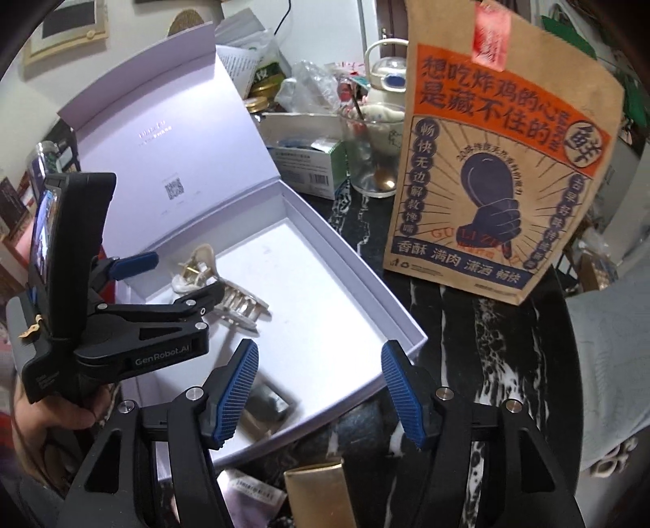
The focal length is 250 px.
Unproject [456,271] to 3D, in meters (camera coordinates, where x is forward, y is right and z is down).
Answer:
(0.200, 0.122, -0.005)

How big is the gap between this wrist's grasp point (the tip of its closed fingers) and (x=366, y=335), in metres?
0.086

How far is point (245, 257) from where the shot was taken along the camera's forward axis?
272 millimetres

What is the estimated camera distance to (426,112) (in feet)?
0.372

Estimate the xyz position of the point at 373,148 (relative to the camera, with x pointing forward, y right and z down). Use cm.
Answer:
(30.5, 7.3, -17.7)

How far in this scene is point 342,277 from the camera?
0.233 m

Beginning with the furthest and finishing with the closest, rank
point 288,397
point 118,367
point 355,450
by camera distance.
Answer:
1. point 288,397
2. point 355,450
3. point 118,367

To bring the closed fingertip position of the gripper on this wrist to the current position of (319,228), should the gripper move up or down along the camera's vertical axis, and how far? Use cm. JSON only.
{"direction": "up", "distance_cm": 8.2}

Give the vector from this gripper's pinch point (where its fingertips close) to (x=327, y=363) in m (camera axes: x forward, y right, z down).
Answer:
(0.067, 0.005, 0.034)

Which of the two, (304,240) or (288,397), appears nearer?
(288,397)

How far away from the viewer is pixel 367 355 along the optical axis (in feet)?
0.641

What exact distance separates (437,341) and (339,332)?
0.087 metres

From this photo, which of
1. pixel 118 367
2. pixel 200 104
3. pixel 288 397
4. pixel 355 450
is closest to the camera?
pixel 118 367

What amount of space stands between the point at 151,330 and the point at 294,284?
14.9 cm

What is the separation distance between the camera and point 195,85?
0.694 feet

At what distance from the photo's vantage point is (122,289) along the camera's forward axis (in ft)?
0.703

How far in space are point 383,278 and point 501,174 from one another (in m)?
0.149

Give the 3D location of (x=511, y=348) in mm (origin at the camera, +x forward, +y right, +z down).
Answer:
(176, 178, 66)

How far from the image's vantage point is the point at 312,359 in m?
0.199

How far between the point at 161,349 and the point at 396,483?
0.604ft

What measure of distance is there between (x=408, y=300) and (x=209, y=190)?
23.2 centimetres

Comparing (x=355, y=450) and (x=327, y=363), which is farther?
(x=327, y=363)

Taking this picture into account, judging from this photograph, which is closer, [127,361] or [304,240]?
[127,361]

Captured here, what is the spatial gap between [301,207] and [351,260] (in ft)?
0.271

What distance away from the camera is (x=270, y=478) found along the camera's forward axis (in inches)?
5.75

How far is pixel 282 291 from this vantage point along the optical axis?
0.241 meters

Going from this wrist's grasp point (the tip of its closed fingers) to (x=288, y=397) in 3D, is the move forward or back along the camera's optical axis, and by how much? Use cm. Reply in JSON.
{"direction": "forward", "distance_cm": 5.4}
